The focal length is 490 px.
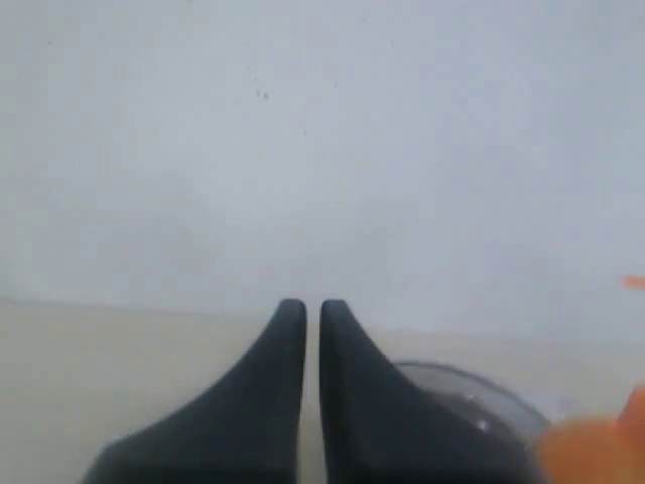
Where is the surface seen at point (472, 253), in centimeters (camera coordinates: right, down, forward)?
(23.1, 5.1, 75.5)

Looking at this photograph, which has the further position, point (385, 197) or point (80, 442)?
point (385, 197)

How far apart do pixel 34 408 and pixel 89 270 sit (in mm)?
212

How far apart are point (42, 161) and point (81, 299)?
0.188 m

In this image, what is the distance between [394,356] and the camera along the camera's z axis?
27.67 inches

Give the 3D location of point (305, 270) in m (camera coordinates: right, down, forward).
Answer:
(-0.021, 0.073, 0.714)

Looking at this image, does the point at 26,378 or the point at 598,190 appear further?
the point at 598,190

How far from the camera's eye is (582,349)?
0.848 metres

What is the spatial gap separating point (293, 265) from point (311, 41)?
0.988ft

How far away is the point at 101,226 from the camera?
63.5cm

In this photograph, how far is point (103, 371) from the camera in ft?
1.796

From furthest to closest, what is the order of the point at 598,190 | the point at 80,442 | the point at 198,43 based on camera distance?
the point at 598,190 → the point at 198,43 → the point at 80,442

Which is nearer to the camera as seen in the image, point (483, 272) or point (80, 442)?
point (80, 442)

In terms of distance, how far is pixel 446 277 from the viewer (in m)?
0.763

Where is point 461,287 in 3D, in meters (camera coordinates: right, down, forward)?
(0.219, 0.106, 0.774)

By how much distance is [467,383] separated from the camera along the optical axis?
0.551m

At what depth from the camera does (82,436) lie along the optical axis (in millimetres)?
455

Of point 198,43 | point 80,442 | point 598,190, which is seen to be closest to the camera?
point 80,442

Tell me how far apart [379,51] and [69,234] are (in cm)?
45.2

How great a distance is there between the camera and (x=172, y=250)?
0.664 m

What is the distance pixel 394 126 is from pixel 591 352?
530mm

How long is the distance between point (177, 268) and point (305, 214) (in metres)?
0.189

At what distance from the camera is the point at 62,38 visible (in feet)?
1.827
